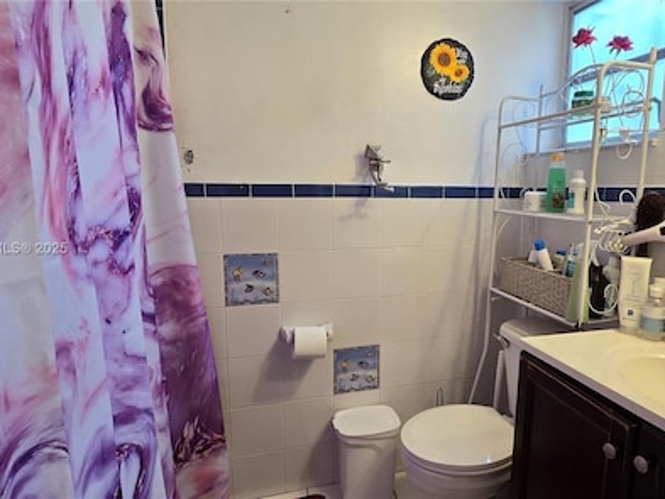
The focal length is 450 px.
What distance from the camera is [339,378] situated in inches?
72.9

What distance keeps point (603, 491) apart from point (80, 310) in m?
1.06

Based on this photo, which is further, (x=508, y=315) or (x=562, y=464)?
(x=508, y=315)

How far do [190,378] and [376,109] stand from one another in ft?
3.87

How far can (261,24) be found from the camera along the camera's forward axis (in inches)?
63.5

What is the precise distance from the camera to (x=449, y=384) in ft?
6.40

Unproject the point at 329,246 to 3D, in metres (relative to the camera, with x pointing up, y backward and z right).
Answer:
(0.01, -1.76, 0.00)

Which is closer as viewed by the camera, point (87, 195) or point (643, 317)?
point (87, 195)

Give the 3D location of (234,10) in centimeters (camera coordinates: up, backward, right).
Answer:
(82, -159, -32)

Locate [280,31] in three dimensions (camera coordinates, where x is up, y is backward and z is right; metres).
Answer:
(0.77, -1.62, -0.17)

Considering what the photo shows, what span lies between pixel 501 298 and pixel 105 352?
1587 mm

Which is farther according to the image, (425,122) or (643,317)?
(425,122)

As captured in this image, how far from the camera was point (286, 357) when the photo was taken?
5.92ft

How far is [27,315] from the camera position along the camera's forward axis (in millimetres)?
536

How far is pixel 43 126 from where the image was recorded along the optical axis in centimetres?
58

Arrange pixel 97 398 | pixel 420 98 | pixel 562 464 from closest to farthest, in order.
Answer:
pixel 97 398
pixel 562 464
pixel 420 98

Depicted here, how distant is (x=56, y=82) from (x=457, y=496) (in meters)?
1.46

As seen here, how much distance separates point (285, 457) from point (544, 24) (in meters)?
2.09

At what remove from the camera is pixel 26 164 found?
0.53 m

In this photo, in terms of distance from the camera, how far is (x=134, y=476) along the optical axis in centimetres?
81

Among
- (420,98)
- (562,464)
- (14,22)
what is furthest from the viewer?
(420,98)

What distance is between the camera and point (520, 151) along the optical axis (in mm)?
1833

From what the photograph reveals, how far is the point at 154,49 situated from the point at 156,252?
621mm
